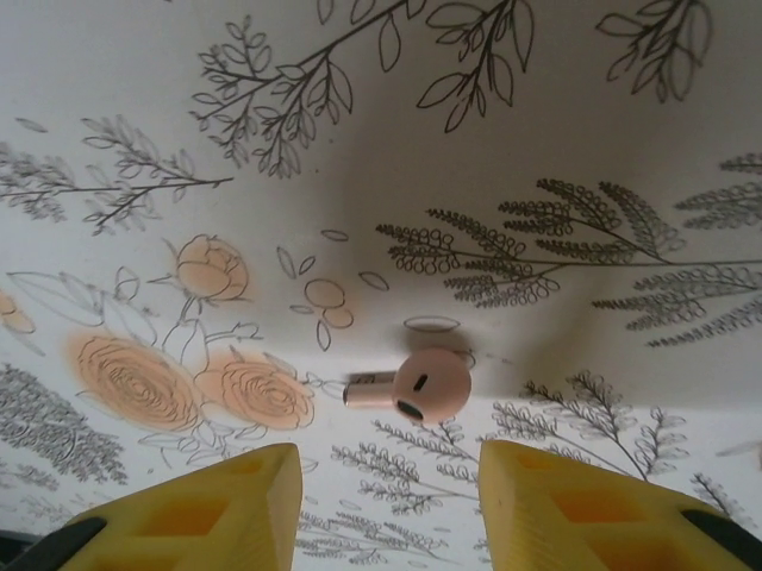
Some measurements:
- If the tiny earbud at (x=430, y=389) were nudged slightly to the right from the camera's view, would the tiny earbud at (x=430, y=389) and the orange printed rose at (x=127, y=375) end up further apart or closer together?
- further apart
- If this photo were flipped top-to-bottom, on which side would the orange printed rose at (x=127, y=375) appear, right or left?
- left
